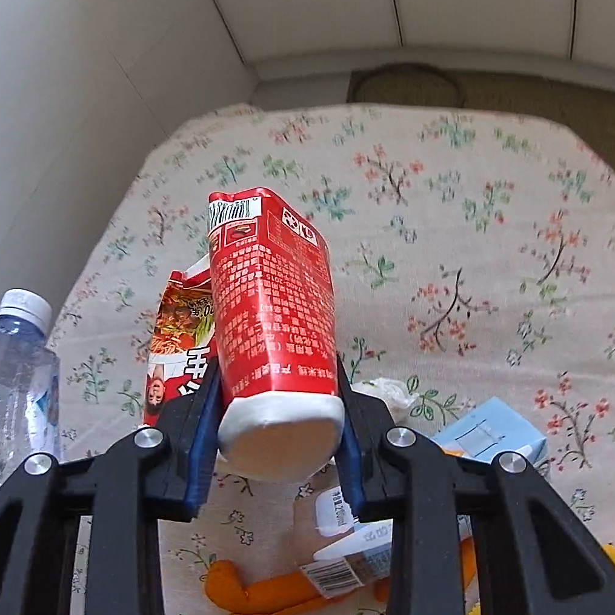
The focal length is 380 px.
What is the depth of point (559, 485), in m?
0.135
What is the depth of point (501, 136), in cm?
25.2
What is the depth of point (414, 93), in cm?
70.1
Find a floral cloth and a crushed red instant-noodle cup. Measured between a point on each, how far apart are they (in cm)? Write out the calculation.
Floral cloth: pixel (495, 262), depth ≈ 20.8 cm
Crushed red instant-noodle cup: pixel (280, 429), depth ≈ 8.2 cm
Difference across the image ≈ 14.6 cm
Depth difference = 20.8 - 8.2 = 12.6 cm
Distance = √(difference across the image² + depth difference²) = √(14.6² + 12.6²) = 19.3 cm
